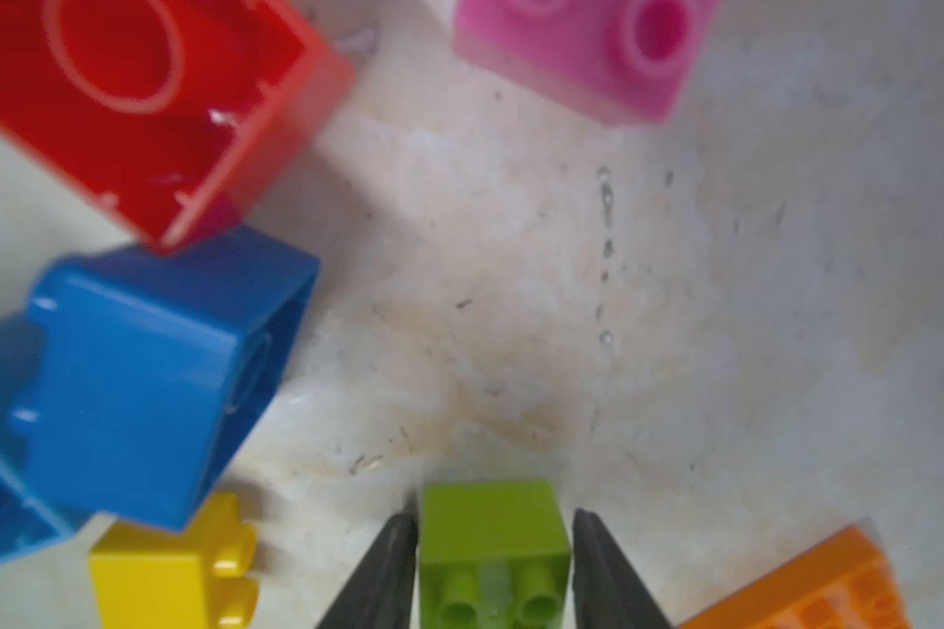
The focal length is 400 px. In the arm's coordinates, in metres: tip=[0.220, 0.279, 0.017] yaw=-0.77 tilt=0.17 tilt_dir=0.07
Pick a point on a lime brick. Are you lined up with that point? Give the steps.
Lime brick: at (493, 538)
Going straight down, the gripper lands at: (499, 523)
Gap right in the image ~ -0.002 m
Gap up in the image ~ 0.009 m, ignoring height (the point only appears below the landing spot because of the viewpoint)
Image right, in the arm's axes = (cos(yaw), sin(yaw)) = (cos(-0.77), sin(-0.77)) = (0.718, -0.696)
Image up, in the arm's axes = (-sin(yaw), cos(yaw)) = (0.696, 0.718)
Move = gap right * image right + gap up * image up = -0.002 * (0.718, -0.696) + 0.009 * (0.696, 0.718) = (0.005, 0.008) m
New position = tip + move = (0.220, 0.279) + (0.005, 0.008) = (0.225, 0.287) m
Length of the move = sqrt(0.005**2 + 0.008**2) = 0.009 m
Lined up (within 0.02 m)? 0.009 < 0.02, so yes
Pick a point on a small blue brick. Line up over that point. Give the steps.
Small blue brick: at (150, 374)
Going straight down, the gripper lands at: (499, 523)
Gap right in the image ~ -0.045 m
Gap up in the image ~ 0.055 m
Image right, in the arm's axes = (cos(yaw), sin(yaw)) = (cos(-0.77), sin(-0.77)) = (0.718, -0.696)
Image up, in the arm's axes = (-sin(yaw), cos(yaw)) = (0.696, 0.718)
Move = gap right * image right + gap up * image up = -0.045 * (0.718, -0.696) + 0.055 * (0.696, 0.718) = (0.006, 0.071) m
New position = tip + move = (0.220, 0.279) + (0.006, 0.071) = (0.226, 0.350) m
Length of the move = sqrt(0.006**2 + 0.071**2) = 0.071 m
Lined up before moving (within 0.02 m)? 0.071 >= 0.02, so no
